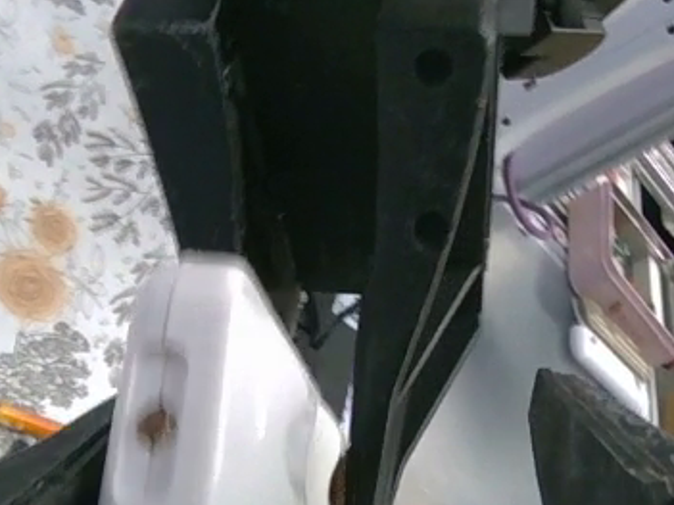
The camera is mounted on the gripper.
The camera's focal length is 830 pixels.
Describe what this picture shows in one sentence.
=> A close-up wrist-camera view shows black gripper parts beside a glossy white object, with a flower-patterned surface on the left and a pink container on the right.
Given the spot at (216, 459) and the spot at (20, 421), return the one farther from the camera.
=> spot at (20, 421)
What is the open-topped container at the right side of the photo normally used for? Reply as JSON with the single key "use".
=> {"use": "holding and organising small items"}
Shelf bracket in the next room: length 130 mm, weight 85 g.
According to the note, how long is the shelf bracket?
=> The shelf bracket is 130 mm long.
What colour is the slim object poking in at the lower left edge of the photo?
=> Orange
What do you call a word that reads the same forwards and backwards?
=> A palindrome
